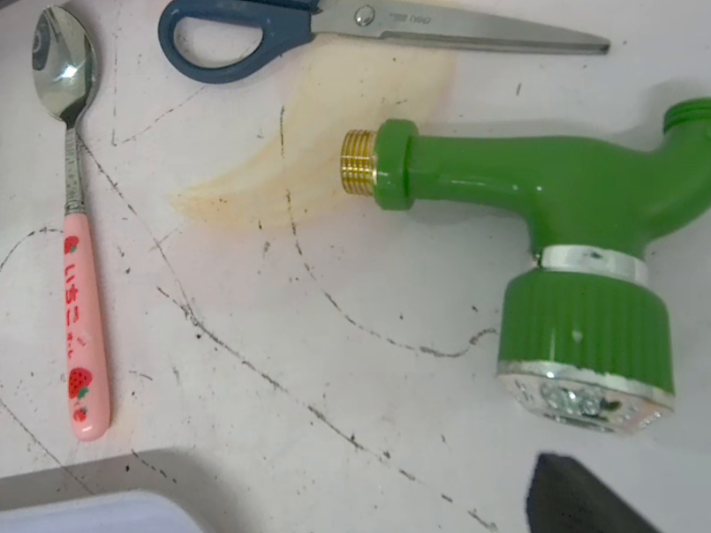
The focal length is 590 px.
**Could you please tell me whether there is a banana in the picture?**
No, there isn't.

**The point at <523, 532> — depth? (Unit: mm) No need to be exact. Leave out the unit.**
183

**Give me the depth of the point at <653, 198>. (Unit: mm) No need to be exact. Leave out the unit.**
168

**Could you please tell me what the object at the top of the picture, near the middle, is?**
A pair of scissors.

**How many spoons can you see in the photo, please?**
There is one spoon.

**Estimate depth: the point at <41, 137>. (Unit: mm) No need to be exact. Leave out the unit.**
254

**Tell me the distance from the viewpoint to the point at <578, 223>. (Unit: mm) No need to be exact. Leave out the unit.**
167

